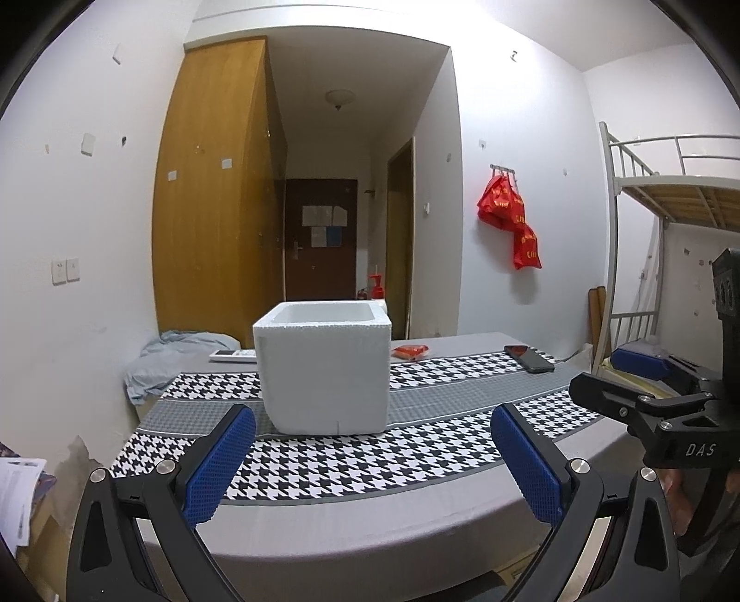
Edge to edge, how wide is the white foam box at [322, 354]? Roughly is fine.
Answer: About 169 mm across.
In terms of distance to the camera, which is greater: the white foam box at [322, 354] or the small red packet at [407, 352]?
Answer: The small red packet is farther.
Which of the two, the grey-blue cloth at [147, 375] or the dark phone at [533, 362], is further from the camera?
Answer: The grey-blue cloth, by depth.
